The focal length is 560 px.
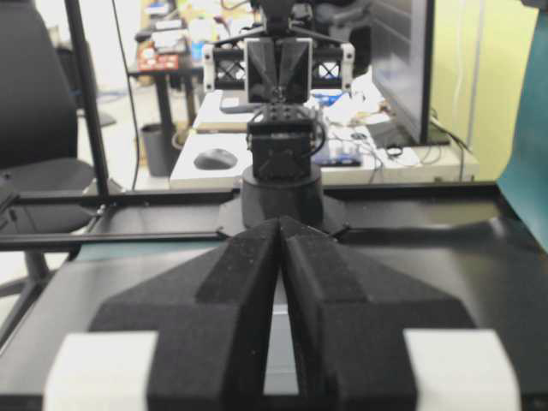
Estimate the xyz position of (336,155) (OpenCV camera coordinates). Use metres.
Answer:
(0.143, -0.125, 1.204)

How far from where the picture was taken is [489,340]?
0.073 m

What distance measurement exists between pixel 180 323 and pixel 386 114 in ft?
4.703

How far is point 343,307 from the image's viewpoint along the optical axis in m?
0.083

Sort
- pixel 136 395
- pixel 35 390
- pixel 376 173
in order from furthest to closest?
pixel 376 173 → pixel 35 390 → pixel 136 395

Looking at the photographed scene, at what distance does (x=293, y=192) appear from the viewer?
2.392ft

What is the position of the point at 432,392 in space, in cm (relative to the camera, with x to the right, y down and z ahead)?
(2.0, 2.2, 6.8)

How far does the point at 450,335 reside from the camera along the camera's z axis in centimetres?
7.7

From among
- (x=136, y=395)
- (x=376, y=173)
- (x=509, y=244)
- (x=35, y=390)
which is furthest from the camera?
(x=376, y=173)

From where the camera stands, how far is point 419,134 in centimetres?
106.2

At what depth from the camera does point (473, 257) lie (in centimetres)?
72.1

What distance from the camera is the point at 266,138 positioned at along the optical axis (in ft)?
2.361

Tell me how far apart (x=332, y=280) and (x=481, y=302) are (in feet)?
1.959

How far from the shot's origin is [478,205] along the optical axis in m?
0.843

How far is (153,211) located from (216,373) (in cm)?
81.8

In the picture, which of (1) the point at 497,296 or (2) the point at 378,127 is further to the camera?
(2) the point at 378,127

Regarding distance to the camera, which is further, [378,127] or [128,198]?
[378,127]

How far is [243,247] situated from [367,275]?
0.033 m

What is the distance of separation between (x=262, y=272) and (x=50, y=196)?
92.0cm

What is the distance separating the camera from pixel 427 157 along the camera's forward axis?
1.190 metres

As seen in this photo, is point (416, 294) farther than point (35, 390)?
No

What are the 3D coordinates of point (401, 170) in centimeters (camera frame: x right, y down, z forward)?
(26.9, -8.8, 114.6)
